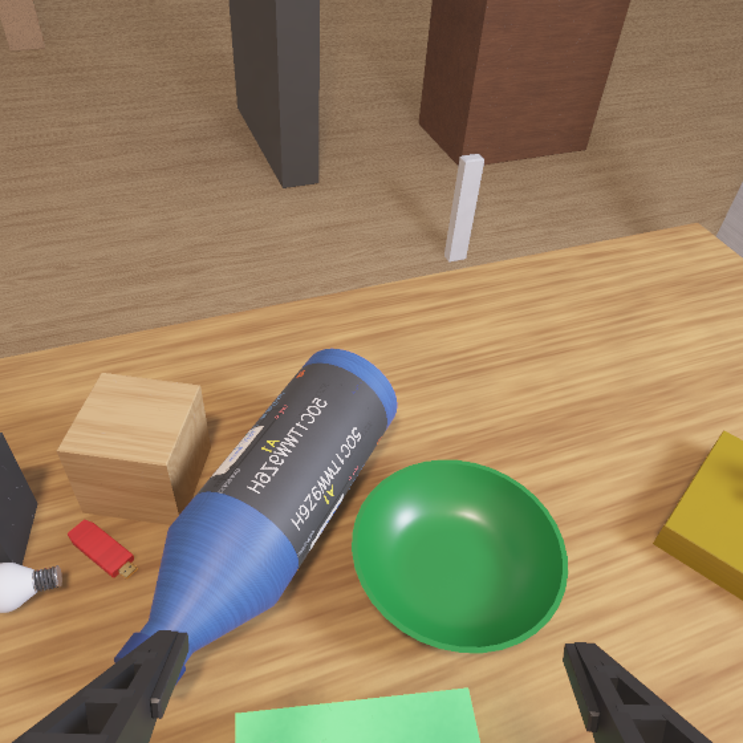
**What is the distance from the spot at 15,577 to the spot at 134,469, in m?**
0.079 metres

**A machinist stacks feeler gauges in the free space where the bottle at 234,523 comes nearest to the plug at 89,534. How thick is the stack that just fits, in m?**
0.029 metres

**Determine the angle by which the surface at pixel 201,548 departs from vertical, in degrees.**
63 deg

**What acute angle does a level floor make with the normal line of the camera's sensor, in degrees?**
45 deg

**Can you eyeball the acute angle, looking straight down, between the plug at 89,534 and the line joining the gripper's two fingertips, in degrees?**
34 deg

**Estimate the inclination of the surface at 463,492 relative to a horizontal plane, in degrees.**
46 deg

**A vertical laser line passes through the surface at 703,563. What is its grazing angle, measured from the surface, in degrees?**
0 deg

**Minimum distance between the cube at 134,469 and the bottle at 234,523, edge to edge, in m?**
0.015 metres

